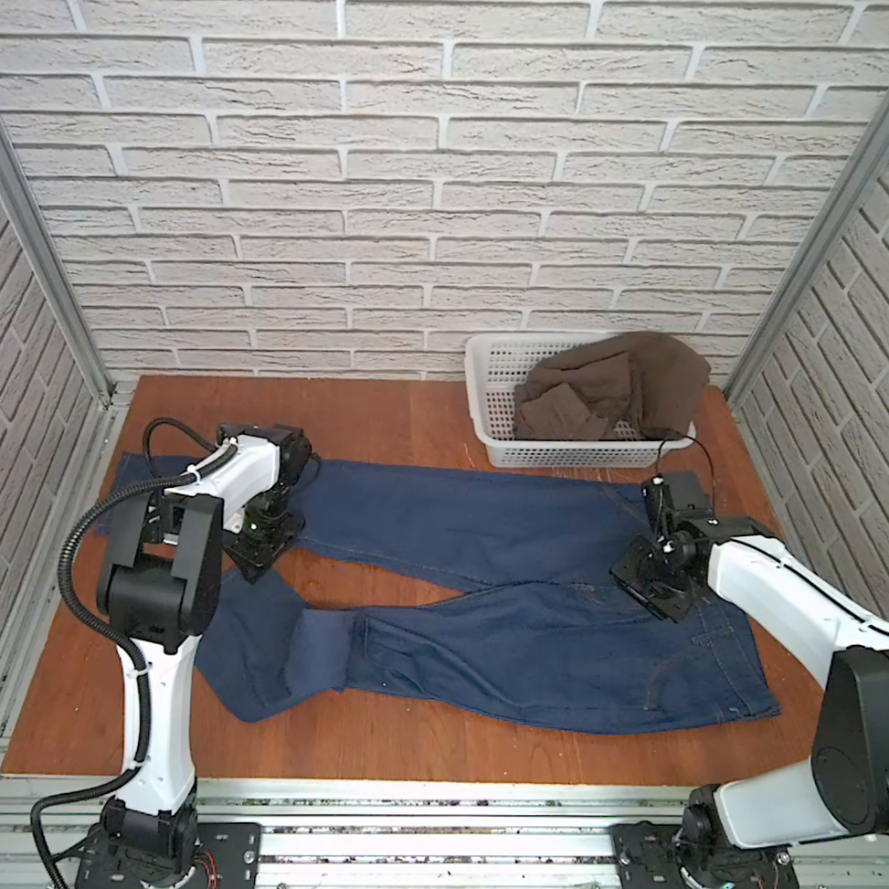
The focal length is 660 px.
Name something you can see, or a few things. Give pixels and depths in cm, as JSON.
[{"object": "brown trousers", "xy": [629, 385], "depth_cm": 113.0}, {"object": "white plastic laundry basket", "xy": [497, 365], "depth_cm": 123.1}]
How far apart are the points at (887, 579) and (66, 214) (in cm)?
129.3
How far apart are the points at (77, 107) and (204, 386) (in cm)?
50.0
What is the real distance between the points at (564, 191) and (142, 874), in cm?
102.6
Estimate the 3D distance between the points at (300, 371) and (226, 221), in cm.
31.9
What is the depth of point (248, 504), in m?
0.836
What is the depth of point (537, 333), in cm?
119.8
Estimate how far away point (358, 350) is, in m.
1.226
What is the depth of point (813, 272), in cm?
105.2
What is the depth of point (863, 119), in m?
0.908
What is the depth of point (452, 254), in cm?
107.9
